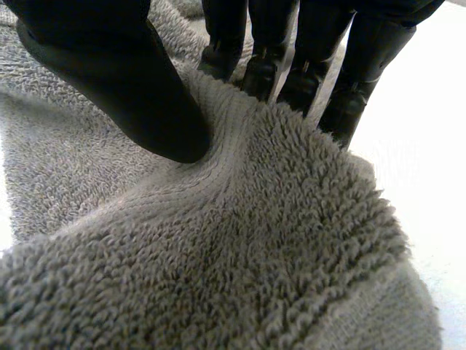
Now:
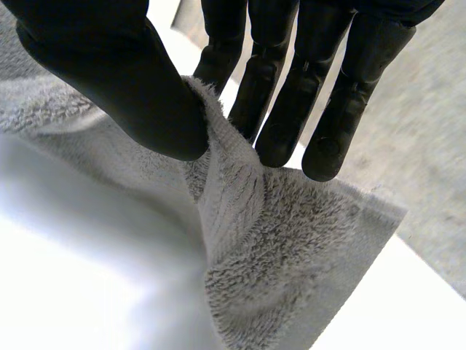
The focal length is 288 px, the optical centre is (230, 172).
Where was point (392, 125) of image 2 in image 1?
out of view
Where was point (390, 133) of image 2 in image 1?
out of view
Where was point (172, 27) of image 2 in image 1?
out of view
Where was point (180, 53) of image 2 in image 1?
out of view
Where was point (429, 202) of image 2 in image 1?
out of view
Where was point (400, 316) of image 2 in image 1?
out of view
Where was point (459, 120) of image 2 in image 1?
out of view
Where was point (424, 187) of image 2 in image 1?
out of view
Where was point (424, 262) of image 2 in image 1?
out of view
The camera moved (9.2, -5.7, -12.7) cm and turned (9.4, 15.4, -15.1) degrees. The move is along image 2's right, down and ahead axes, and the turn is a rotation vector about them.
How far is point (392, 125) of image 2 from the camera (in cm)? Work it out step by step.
In image 1: out of view, so can't triangulate
Depth ≈ 62.7 cm
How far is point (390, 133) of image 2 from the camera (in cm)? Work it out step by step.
In image 1: out of view, so can't triangulate
Depth ≈ 63.2 cm
